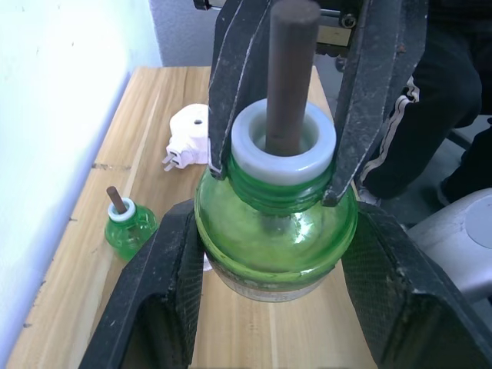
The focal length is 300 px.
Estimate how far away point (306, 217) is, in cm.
6.8
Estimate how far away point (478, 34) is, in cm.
78.8
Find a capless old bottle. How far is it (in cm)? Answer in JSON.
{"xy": [129, 227], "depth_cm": 24.5}
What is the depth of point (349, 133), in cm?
6.7
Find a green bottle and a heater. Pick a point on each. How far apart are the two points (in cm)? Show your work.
Green bottle: pixel (276, 237), depth ≈ 6.8 cm
Heater: pixel (188, 144), depth ≈ 31.6 cm
Difference in the image plane ≈ 8.3 cm
Depth difference = 31.6 - 6.8 = 24.8 cm
Straight-line distance = sqrt(difference in the image plane^2 + depth difference^2) = sqrt(8.3^2 + 24.8^2) = 26.2 cm
